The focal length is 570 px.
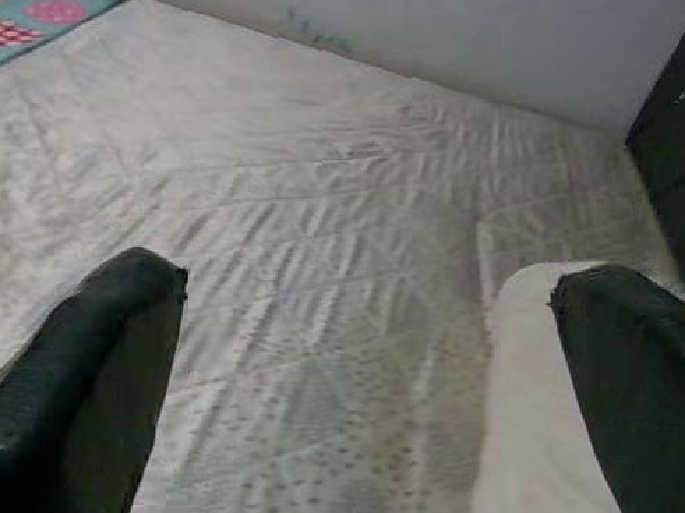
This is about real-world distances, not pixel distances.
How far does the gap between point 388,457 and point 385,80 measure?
92.2 cm

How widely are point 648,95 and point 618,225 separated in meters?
0.41

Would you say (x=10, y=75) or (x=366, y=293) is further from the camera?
(x=10, y=75)

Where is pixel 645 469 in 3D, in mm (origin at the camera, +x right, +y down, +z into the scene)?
(41, 29, 79)

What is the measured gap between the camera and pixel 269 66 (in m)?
1.20

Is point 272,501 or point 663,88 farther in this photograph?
point 663,88

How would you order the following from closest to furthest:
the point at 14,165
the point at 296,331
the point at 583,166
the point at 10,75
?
the point at 296,331
the point at 14,165
the point at 10,75
the point at 583,166

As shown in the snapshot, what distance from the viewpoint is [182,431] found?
1.690 feet

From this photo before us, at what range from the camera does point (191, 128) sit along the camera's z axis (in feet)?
3.05

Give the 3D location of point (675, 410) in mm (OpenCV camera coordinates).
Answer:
(41, 19, 72)

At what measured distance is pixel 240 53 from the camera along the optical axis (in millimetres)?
1209

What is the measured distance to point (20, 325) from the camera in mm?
564

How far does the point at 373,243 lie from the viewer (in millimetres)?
800

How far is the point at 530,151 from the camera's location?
1.13 m

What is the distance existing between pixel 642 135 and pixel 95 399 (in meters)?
1.30

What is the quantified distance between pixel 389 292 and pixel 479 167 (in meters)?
0.41

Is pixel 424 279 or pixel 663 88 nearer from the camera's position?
pixel 424 279

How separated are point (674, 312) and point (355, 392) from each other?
53.5cm

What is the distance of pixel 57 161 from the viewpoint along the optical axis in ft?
2.58

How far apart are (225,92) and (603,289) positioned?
1.04 metres

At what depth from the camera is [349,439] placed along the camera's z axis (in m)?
0.55

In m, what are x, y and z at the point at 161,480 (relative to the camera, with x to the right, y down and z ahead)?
(-0.154, 0.190, 0.477)

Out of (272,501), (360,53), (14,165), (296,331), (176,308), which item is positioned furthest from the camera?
(360,53)
